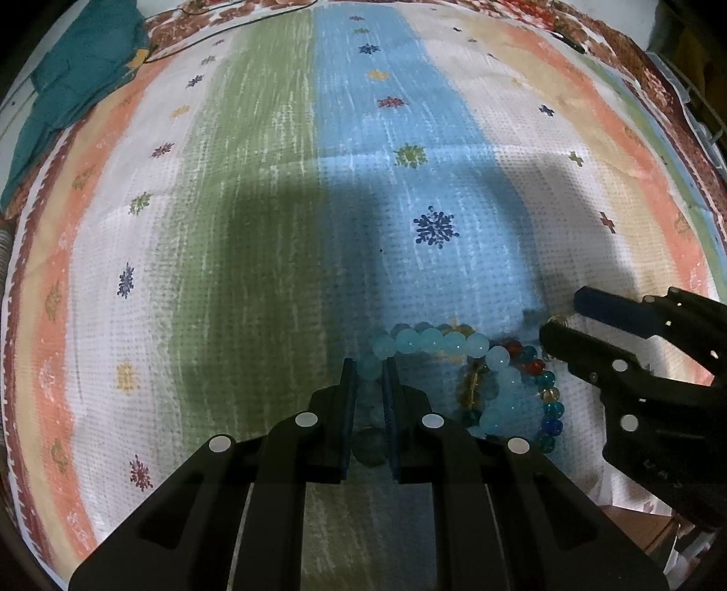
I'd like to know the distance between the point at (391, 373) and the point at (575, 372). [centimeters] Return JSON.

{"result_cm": 8.6}

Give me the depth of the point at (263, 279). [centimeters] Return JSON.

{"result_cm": 13.0}

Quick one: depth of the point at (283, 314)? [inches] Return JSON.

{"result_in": 4.9}

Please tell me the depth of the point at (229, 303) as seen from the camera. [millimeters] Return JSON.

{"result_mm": 125}

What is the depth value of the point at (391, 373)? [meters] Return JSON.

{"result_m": 0.107}

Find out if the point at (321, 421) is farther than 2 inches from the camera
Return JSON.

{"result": true}

